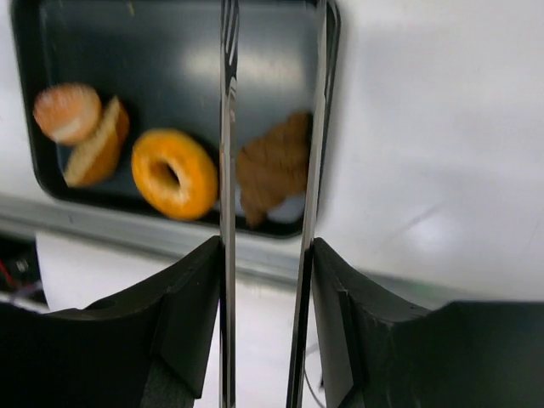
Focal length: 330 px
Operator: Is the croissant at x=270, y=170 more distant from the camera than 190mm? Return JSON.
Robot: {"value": true}
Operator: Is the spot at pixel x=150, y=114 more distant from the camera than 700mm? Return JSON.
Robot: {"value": false}
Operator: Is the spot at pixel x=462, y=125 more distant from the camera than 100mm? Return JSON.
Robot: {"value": true}
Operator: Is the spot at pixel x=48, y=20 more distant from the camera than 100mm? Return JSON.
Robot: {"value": true}
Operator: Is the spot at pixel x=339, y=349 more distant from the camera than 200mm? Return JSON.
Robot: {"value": false}
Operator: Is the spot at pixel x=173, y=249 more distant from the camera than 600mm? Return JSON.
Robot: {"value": false}
